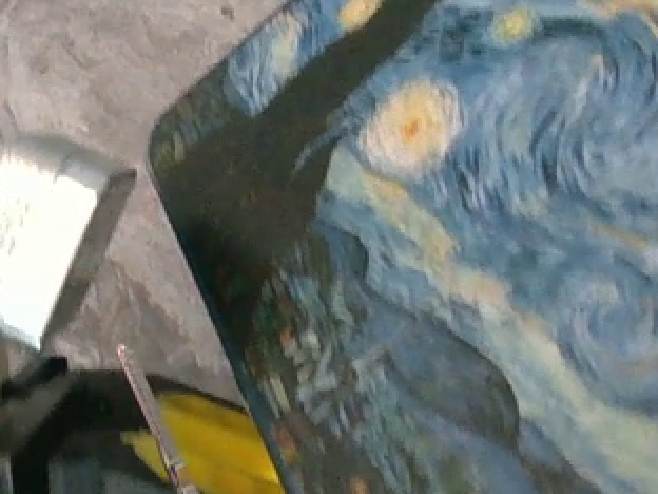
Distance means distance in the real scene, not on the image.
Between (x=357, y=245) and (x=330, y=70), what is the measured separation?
4.9 centimetres

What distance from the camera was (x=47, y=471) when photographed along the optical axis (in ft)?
0.539

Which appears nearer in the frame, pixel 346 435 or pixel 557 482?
pixel 557 482

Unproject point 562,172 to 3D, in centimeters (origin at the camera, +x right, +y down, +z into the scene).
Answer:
(4.3, -1.4, 16.0)

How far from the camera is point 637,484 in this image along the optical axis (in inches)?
5.30

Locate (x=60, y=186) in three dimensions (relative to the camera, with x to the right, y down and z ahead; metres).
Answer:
(-0.051, -0.012, 0.153)

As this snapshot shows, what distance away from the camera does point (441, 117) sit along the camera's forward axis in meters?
0.179

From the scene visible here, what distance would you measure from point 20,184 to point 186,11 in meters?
0.243

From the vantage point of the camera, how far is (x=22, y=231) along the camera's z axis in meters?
0.152

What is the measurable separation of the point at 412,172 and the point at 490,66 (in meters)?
0.027

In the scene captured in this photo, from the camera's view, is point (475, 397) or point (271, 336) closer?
point (475, 397)

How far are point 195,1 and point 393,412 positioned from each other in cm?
26.9

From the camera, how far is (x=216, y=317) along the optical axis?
19.7 cm

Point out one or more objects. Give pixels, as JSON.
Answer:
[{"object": "thin dark metal key", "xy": [169, 459]}]

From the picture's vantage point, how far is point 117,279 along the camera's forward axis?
0.337m

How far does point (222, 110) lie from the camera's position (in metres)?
0.221

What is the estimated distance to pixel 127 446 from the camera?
17.4 cm
